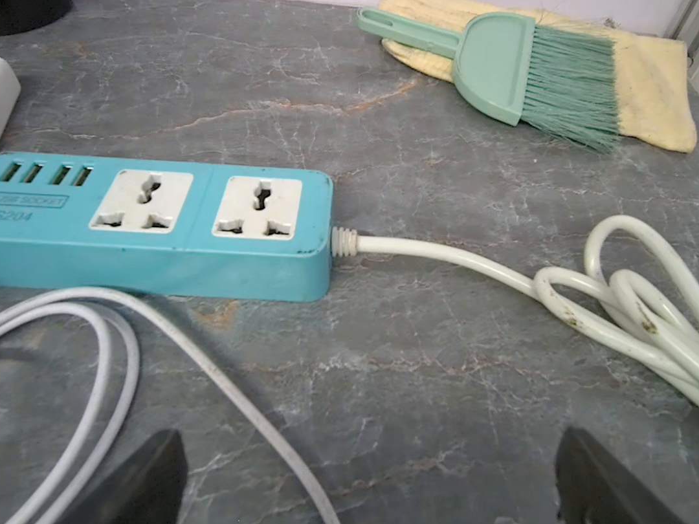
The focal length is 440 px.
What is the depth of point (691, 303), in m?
0.18
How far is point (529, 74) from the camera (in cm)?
30.5
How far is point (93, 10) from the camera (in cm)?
37.5
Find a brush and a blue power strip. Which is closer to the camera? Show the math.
Brush: pixel (533, 72), depth ~ 30.7 cm
Blue power strip: pixel (50, 220), depth ~ 17.9 cm
Depths: 17.9 < 30.7
Answer: blue power strip
